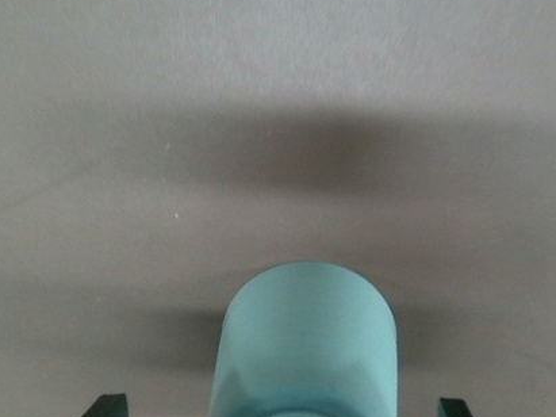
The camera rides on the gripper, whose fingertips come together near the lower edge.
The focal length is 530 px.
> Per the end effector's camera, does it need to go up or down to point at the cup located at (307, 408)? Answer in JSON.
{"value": "up"}
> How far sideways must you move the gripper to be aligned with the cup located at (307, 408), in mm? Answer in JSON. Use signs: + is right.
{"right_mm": 7}
